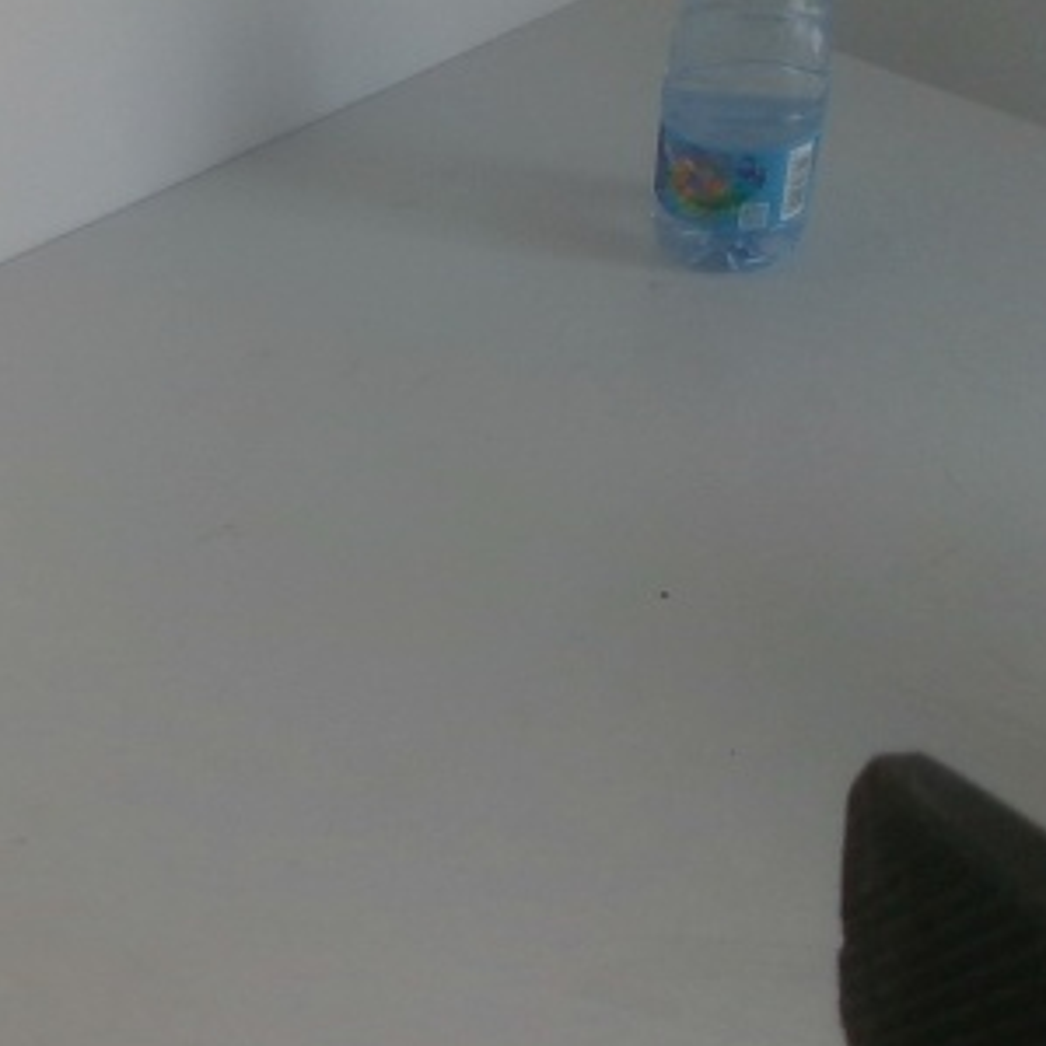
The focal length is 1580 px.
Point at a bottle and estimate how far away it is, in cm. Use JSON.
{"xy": [743, 82], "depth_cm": 61.8}
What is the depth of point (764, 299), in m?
0.650
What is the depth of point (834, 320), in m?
0.635
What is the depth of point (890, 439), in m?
0.579
